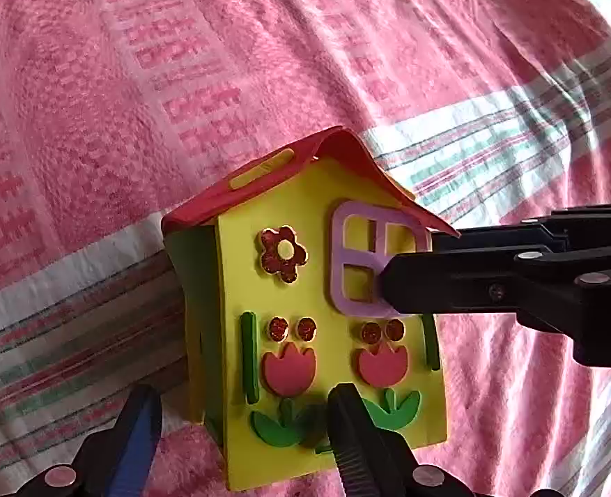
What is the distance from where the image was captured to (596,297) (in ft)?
0.235

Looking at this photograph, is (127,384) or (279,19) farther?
(279,19)

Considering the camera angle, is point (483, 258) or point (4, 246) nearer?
point (483, 258)

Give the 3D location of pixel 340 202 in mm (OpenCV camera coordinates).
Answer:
(11, -14, 133)

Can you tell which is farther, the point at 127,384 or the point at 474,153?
the point at 474,153

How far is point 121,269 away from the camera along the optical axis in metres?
0.155

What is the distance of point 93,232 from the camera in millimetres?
155

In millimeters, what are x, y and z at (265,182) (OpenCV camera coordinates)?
(-11, -18, 120)

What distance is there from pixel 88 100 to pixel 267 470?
6.63 inches

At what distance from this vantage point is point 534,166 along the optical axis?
28.5 centimetres

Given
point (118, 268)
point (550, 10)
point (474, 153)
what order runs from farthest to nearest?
point (550, 10), point (474, 153), point (118, 268)

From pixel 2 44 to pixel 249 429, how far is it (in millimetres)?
213

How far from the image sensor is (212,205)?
0.114m

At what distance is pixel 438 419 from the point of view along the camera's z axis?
0.133m

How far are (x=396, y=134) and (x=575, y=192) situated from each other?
184 mm

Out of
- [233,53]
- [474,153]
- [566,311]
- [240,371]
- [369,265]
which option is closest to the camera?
[566,311]

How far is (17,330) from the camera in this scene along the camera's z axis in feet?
0.439

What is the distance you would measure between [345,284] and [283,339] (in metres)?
0.027

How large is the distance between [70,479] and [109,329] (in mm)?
90

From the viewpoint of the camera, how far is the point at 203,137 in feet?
0.601

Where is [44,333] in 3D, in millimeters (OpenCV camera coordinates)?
(-98, 31, 138)

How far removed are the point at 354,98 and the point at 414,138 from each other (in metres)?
0.043

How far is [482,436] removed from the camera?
0.200 meters
